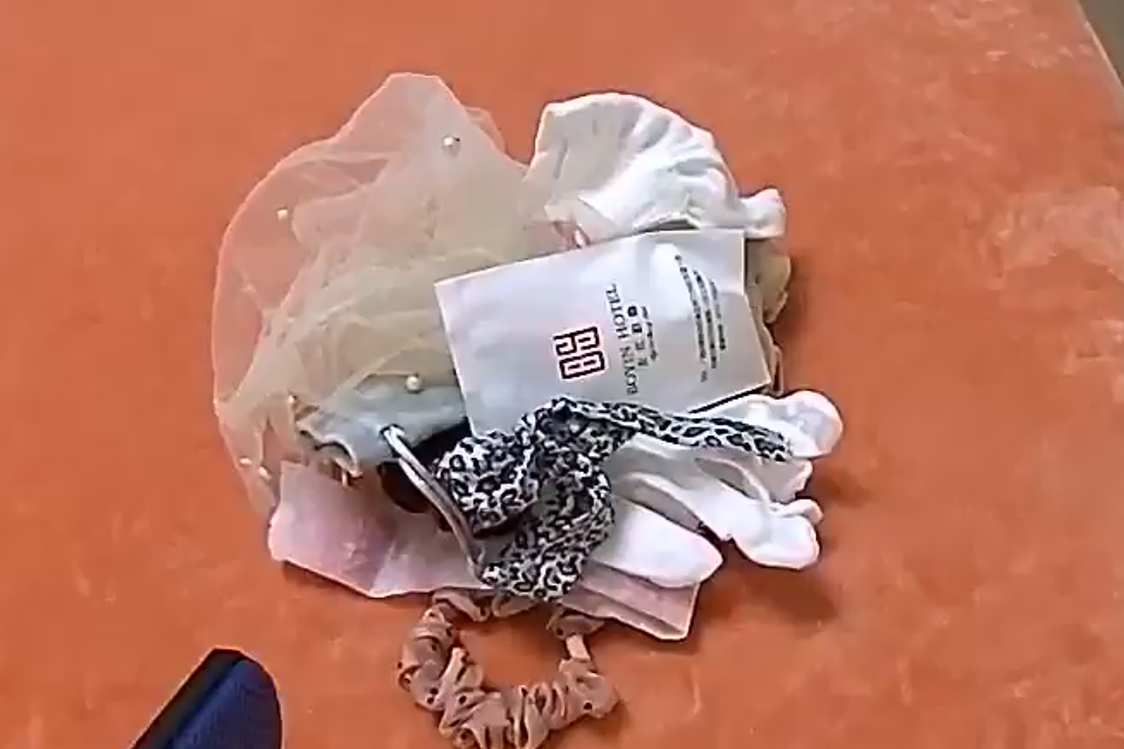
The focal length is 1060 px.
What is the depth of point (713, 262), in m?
0.381
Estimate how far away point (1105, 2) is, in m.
1.518
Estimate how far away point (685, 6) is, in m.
0.632
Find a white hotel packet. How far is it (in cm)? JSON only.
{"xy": [608, 331], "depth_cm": 36.0}
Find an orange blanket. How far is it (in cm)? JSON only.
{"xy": [14, 253], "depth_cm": 54.0}
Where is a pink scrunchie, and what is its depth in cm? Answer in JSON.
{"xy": [513, 684], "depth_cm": 34.3}
